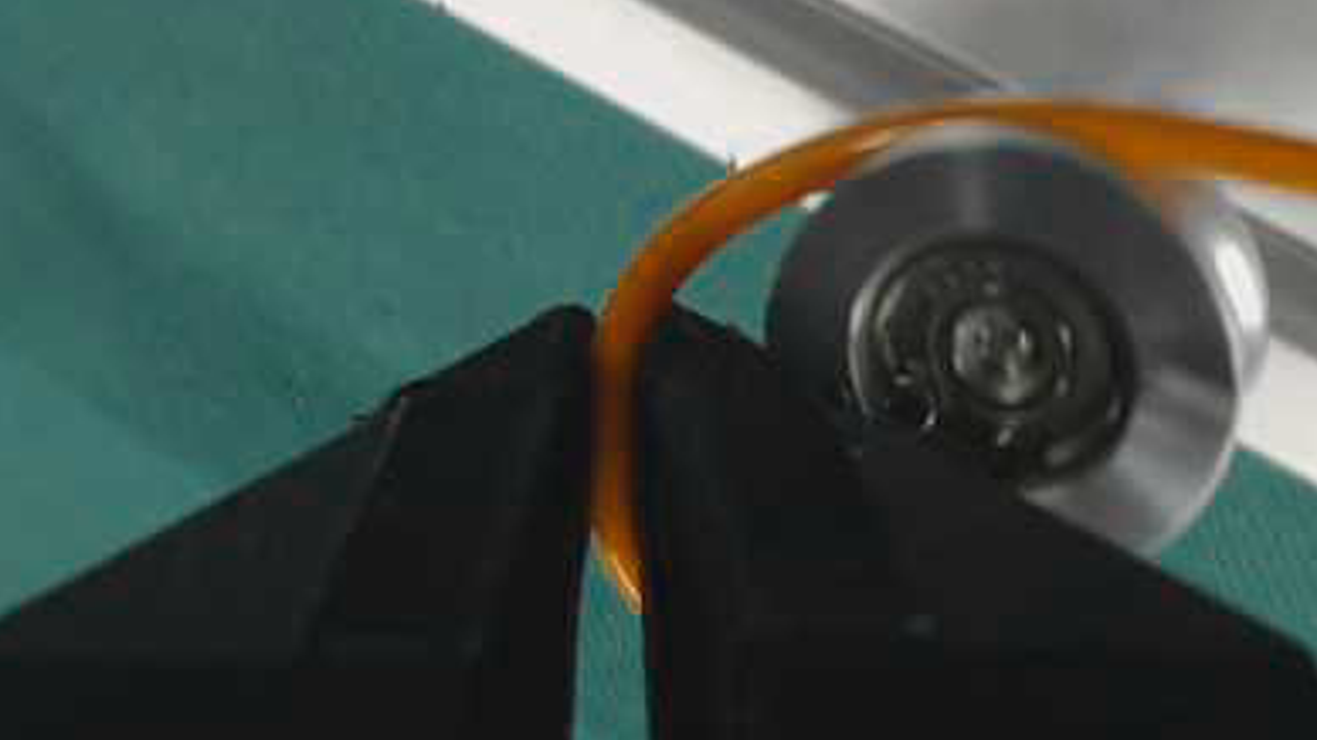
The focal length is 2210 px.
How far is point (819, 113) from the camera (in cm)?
18.4
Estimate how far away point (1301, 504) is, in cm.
21.1
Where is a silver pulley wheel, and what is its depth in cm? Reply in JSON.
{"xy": [992, 293], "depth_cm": 14.2}
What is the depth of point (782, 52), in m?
0.185
